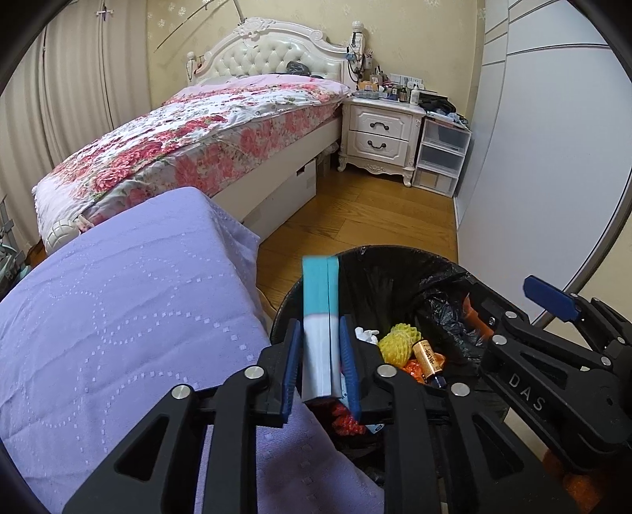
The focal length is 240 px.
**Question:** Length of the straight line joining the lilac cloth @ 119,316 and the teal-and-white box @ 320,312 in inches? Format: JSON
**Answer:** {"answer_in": 6.4}

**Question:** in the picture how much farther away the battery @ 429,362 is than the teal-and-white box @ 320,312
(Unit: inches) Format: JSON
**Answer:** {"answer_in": 5.3}

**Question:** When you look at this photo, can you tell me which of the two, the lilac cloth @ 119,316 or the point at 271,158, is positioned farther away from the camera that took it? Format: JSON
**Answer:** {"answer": "point at 271,158"}

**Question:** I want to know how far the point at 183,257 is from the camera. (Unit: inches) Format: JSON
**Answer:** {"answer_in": 7.3}

